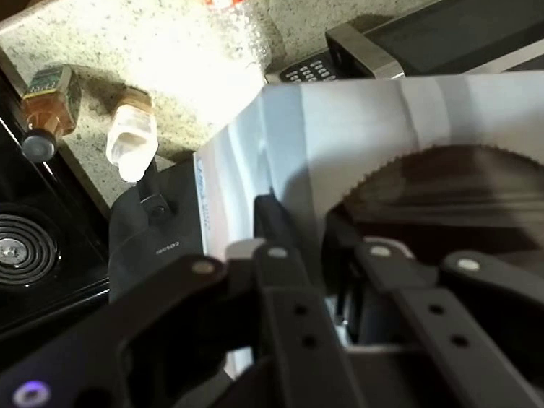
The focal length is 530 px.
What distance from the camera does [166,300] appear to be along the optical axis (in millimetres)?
110

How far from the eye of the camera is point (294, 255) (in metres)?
0.130

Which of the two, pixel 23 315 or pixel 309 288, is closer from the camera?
pixel 309 288

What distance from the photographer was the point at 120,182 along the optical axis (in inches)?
35.54

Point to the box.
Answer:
[355,116]

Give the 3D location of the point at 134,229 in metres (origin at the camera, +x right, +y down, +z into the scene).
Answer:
(-0.209, 0.040, 0.790)

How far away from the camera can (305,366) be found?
3.39 inches

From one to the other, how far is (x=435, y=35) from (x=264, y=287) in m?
0.712

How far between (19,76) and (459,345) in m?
0.812

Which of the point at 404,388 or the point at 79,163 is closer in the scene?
the point at 404,388

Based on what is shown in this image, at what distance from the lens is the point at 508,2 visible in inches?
29.87

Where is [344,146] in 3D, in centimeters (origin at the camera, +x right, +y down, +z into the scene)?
(2.1, -1.7, 15.9)

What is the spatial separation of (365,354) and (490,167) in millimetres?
90

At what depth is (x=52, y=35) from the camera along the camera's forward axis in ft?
2.426

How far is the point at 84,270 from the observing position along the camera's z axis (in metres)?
0.898

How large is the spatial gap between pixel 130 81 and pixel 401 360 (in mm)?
781

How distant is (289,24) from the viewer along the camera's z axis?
0.823 metres

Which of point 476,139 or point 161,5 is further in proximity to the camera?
point 161,5
